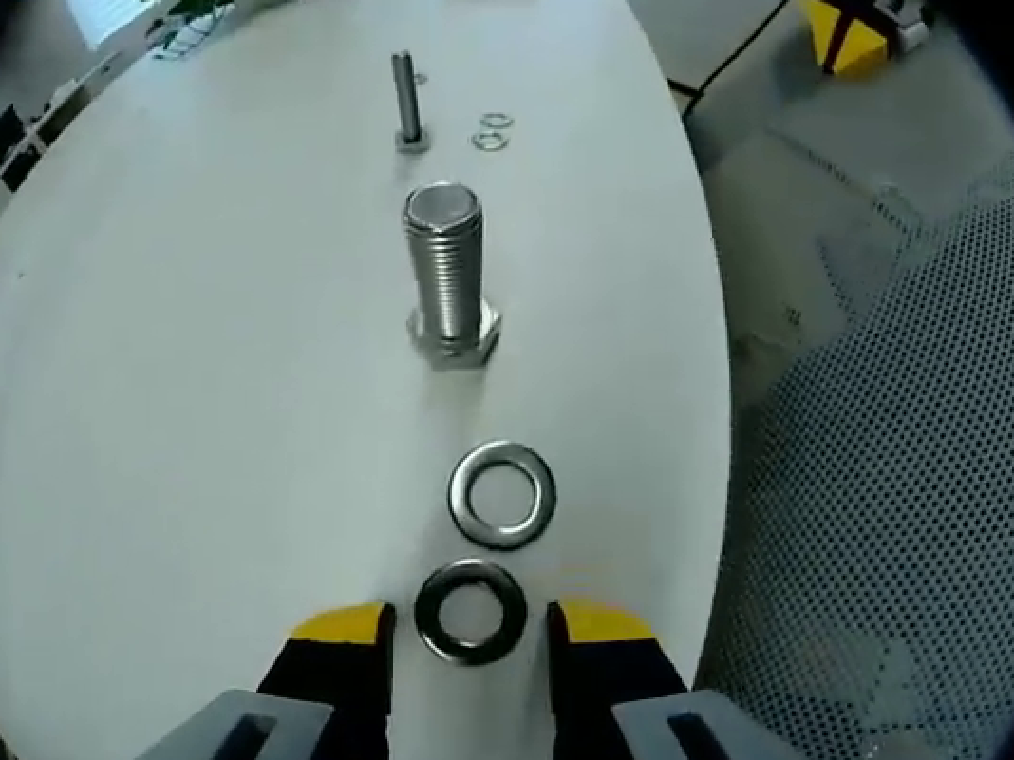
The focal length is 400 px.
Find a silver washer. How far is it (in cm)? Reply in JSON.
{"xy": [487, 456], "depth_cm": 13.6}
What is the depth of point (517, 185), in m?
0.17
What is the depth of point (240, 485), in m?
0.14
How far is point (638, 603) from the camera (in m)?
0.12
